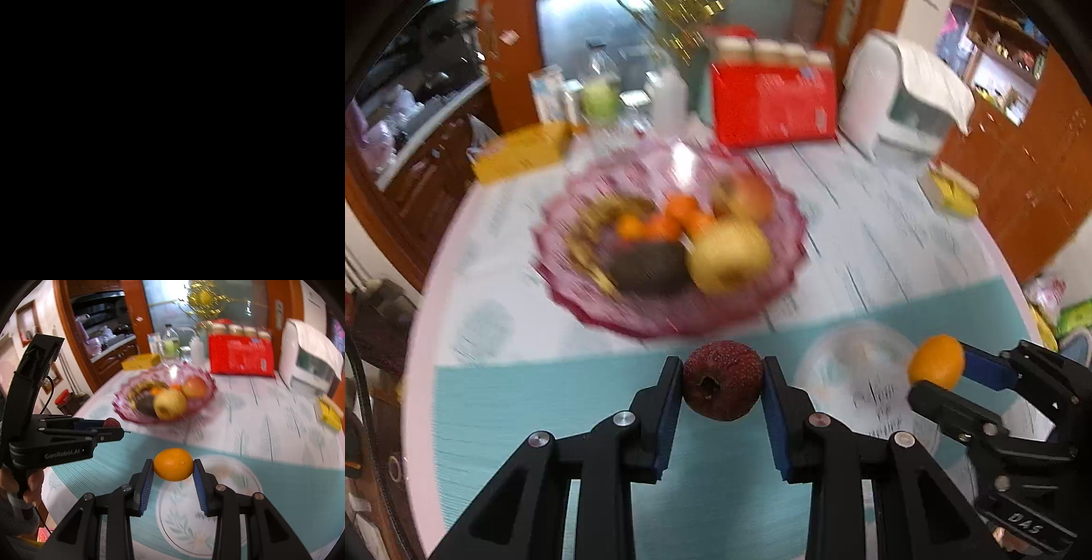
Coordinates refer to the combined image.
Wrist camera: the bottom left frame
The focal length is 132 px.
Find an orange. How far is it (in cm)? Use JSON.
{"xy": [174, 464], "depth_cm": 10.5}
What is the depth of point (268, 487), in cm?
19.2
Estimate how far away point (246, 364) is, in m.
0.394
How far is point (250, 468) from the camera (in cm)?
22.8
